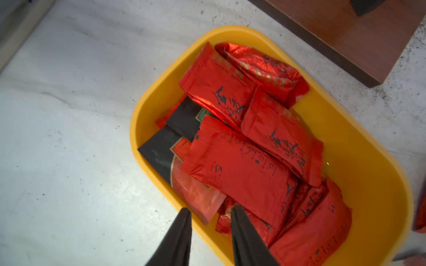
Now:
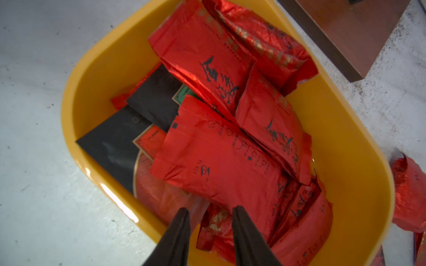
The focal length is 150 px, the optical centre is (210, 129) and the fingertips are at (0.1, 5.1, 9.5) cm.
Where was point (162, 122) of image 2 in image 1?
[188, 135]
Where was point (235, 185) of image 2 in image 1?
[243, 182]
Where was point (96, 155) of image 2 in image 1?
[148, 158]
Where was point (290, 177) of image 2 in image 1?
[299, 180]
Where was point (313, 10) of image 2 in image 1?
[318, 29]
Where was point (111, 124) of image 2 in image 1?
[157, 138]
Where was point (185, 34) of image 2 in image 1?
[203, 73]
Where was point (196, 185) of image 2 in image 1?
[212, 179]
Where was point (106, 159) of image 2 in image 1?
[154, 161]
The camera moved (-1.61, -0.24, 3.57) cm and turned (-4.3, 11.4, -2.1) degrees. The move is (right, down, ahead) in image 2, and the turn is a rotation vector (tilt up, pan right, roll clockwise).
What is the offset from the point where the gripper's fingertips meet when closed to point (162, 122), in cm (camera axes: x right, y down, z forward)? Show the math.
Match in image 1: (188, 135)
Lens distortion: small
Without the rotation = (188, 135) rotated by (4.3, -11.4, 2.1) degrees = (156, 122)
Disparity in x = 156 - 162 = -6 px, too small to triangulate
Estimated depth ≈ 10.1 cm
Right of the camera = (x - centre x) · depth / focal length = (162 - 210) · 10.1 / 150 = -3.2 cm
Down from the camera = (y - centre y) · depth / focal length = (122 - 129) · 10.1 / 150 = -0.5 cm
Offset = (right, down, depth) - fingertips = (-3.2, -0.5, 10.1) - (0.1, 5.1, 9.5) = (-3.3, -5.6, 0.6) cm
Is that point where the fingertips would close? no
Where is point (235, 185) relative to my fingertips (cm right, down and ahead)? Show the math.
Match in image 1: (243, 182)
Lens distortion: small
Without the rotation = (243, 182) rotated by (4.3, -11.4, 2.1) degrees = (211, 169)
Disparity in x = 211 - 235 = -24 px
Pixels from centre = 211 - 210 = 1 px
Depth = (focal length · move right - pixels from centre · move ahead) / disparity = (150 · (-1.61) - 1 · 3.57) / (-24) = (-241.5 - 3.57) / (-24) = -245.07 / (-24) = 10.2 cm
Right of the camera ≈ 1.7 cm
Down from the camera ≈ 3.5 cm
Offset = (right, down, depth) - fingertips = (1.7, 3.5, 10.2) - (0.1, 5.1, 9.5) = (1.6, -1.6, 0.7) cm
Is that point where the fingertips would close? maybe
